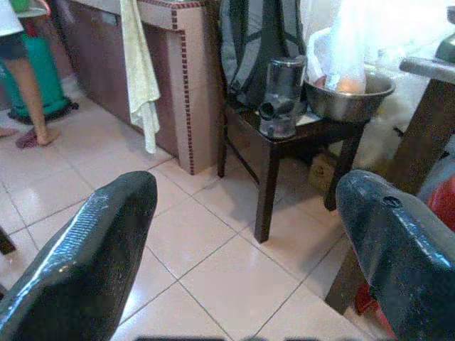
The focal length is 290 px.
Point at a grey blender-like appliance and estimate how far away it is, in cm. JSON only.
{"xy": [281, 106], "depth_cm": 73.7}
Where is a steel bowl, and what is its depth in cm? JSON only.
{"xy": [349, 96], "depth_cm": 82.1}
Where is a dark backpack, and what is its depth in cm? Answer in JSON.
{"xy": [259, 43], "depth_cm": 87.0}
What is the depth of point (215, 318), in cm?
80.9
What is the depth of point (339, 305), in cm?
82.7
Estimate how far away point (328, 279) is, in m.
0.912
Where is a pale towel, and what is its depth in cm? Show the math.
Location: (139, 71)
Opposite edges: (126, 78), (155, 74)
Apparent size = √((155 - 126)² + (78 - 74)²) = 29 px
Physical size ≈ 10.7 cm
Distance from the camera = focal length · physical size / apparent size = 290 · 10.7 / 29 = 107.0 cm
